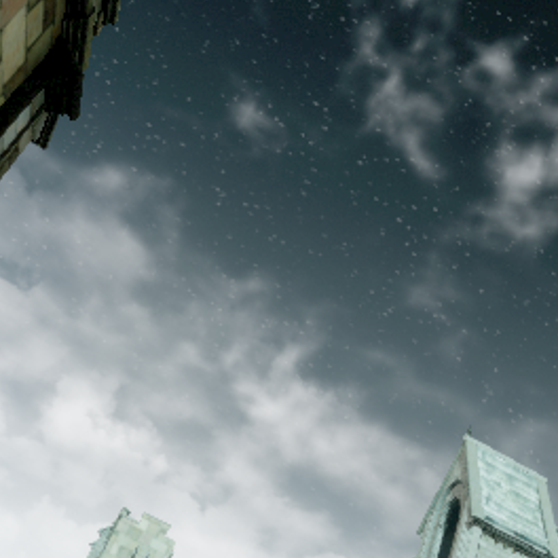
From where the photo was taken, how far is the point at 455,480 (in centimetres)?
3700

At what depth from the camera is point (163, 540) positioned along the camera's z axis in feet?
164

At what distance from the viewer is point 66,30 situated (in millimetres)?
9212

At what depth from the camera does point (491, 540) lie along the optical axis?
110 ft

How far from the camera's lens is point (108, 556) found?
47.8 metres

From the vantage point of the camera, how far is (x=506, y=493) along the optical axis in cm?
3613
